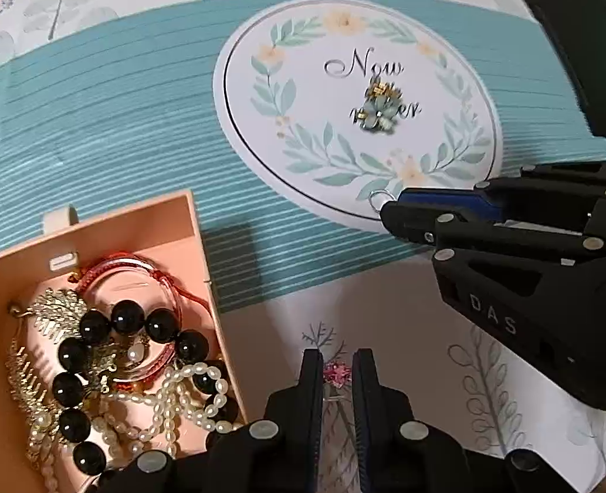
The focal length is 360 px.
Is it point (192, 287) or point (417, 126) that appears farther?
point (417, 126)

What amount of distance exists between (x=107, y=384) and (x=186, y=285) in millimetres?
60

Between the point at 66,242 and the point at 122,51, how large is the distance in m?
0.154

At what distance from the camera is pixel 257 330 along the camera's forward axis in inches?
6.62

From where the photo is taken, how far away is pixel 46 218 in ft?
0.440

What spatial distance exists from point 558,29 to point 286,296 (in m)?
0.155

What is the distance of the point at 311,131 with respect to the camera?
0.203 metres

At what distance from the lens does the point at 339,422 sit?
162 millimetres

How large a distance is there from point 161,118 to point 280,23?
0.114 metres

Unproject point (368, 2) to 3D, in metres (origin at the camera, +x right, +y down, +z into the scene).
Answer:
(0.050, -0.208, 0.252)

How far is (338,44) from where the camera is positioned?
229 mm

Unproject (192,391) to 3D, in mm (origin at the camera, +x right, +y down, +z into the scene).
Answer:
(-51, 64, 149)

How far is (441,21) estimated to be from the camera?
0.264 meters

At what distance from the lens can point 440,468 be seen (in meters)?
0.061

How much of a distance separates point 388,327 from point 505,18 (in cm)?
36.9

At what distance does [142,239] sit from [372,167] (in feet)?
0.427

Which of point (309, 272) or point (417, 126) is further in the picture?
point (417, 126)

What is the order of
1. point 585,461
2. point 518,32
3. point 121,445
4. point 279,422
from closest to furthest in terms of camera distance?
point 279,422 → point 121,445 → point 585,461 → point 518,32

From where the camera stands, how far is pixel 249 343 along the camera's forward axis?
6.53 inches

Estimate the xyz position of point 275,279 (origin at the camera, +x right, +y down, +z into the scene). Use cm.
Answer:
(-1.4, 1.6, 17.6)

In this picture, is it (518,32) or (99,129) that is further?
(518,32)

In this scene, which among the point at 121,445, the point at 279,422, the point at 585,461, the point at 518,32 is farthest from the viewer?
the point at 518,32

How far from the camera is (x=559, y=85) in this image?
0.918 feet
